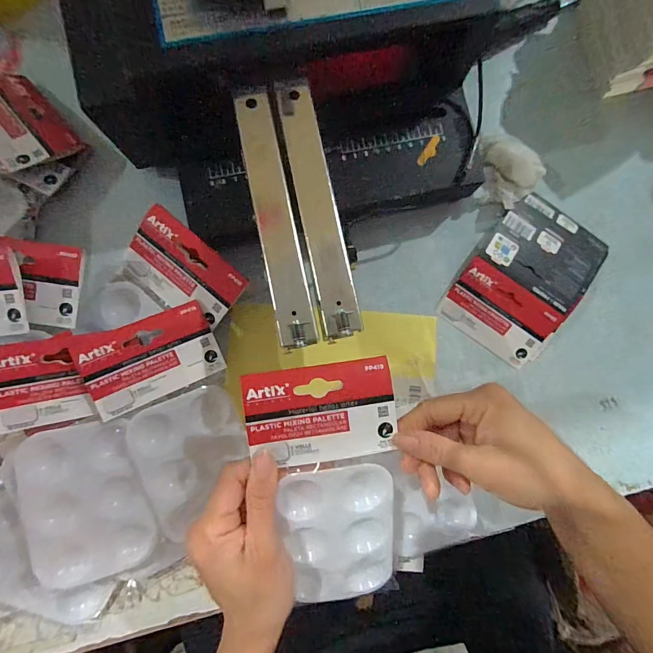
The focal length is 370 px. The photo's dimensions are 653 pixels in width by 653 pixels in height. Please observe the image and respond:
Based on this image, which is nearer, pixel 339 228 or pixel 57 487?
pixel 339 228

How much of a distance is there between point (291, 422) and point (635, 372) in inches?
13.97

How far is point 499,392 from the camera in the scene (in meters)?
0.238

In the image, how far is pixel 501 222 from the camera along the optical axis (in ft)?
1.186

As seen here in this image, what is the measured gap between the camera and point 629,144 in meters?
0.388

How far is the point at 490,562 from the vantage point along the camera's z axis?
0.480m

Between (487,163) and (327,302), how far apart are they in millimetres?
243

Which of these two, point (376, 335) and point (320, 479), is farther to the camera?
point (376, 335)

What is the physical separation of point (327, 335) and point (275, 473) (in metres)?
0.096

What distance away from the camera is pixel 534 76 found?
1.248ft

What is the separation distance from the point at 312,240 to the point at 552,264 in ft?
0.800

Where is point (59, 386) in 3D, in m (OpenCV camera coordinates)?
(-0.204, 0.046, 0.284)

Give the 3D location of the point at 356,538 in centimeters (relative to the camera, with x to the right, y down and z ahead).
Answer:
(2.2, 15.2, 26.8)

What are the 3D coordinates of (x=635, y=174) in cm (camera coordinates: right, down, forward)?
(32.2, -15.9, 38.9)

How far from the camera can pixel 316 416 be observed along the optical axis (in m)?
0.248

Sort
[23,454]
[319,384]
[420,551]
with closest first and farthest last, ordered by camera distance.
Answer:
[319,384] → [23,454] → [420,551]

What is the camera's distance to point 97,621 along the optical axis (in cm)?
32.8

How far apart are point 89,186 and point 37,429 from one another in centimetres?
21.7

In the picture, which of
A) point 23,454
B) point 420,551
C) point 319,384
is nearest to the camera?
point 319,384

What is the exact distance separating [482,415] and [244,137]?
246mm

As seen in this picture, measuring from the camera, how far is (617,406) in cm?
36.8

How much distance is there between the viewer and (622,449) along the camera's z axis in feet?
1.200

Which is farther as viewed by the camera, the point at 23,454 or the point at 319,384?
the point at 23,454
